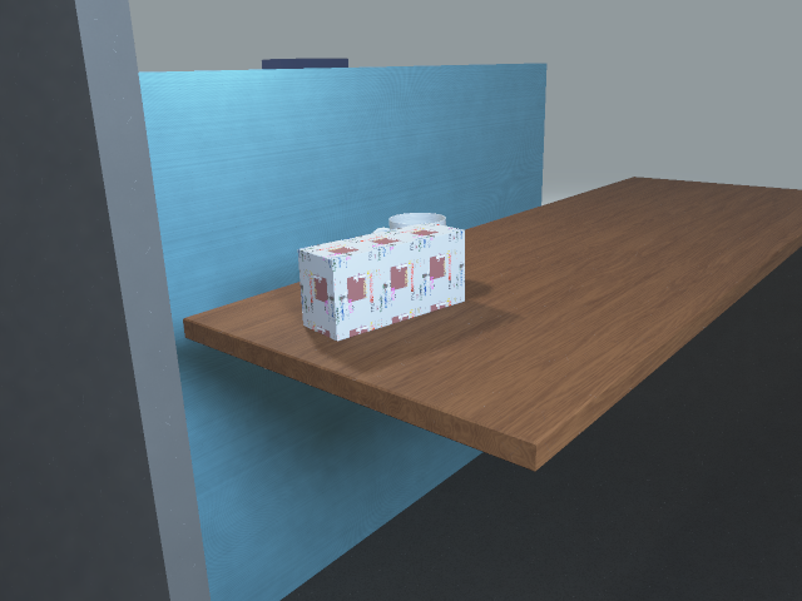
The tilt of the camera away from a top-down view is 72°.
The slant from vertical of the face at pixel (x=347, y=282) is 0°.
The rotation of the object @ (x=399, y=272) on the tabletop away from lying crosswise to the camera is 40°.
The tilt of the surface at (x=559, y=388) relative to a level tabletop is 0°.
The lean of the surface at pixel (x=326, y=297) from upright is 0°.
